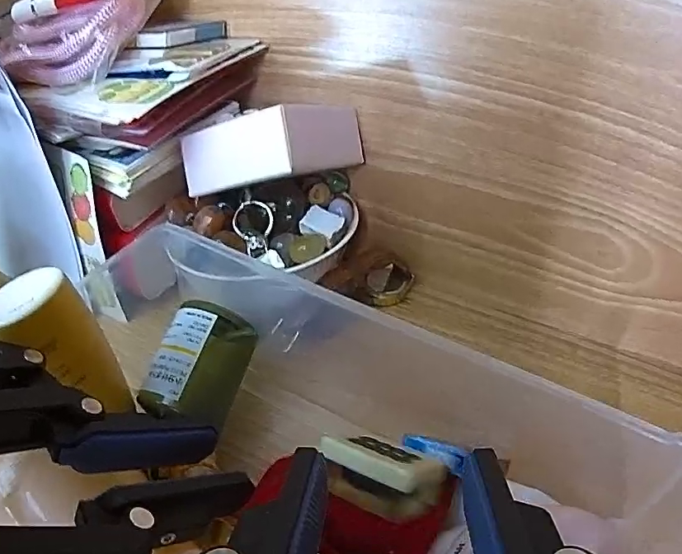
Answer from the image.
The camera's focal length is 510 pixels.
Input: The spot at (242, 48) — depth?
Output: 26.6 cm
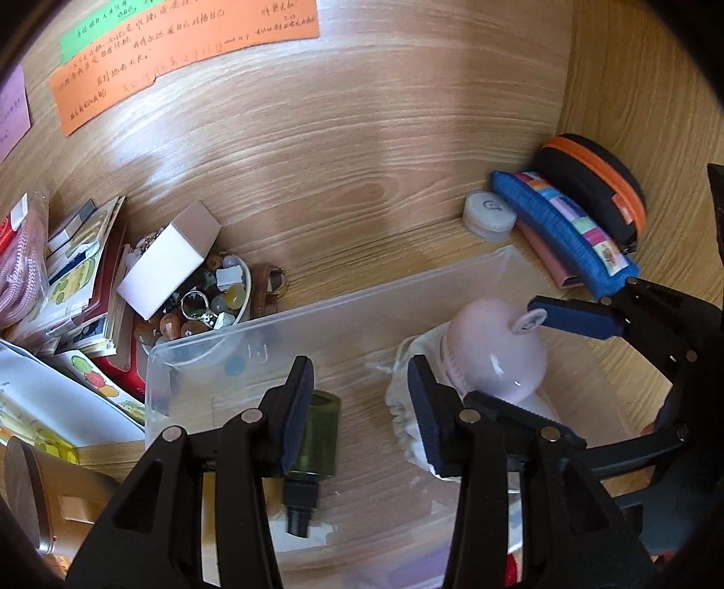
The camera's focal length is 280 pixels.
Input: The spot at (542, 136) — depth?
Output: 26.5 cm
